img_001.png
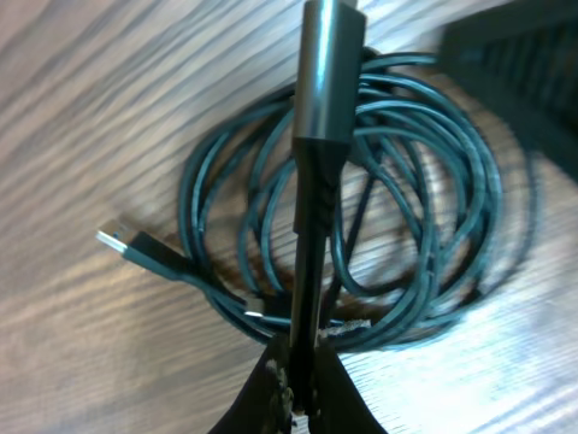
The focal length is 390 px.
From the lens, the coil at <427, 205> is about 17 cm away.
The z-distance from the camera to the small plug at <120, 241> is 19 cm.
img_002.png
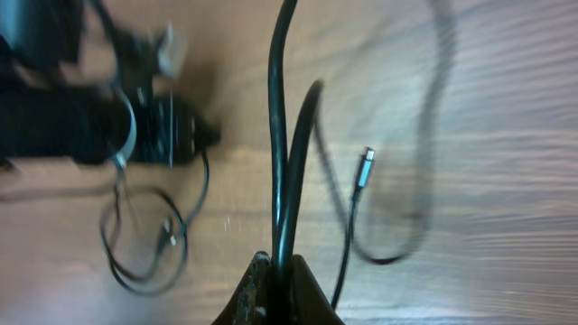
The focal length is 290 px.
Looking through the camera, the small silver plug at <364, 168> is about 30 cm away.
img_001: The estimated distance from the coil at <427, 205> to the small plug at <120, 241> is 14 cm.
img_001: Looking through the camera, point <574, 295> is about 19 cm away.
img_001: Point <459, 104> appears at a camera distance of 17 cm.
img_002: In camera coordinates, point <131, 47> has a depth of 27 cm.
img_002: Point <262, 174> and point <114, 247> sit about 27 cm from each other.
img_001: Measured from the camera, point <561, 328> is 19 cm away.
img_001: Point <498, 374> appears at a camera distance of 20 cm.
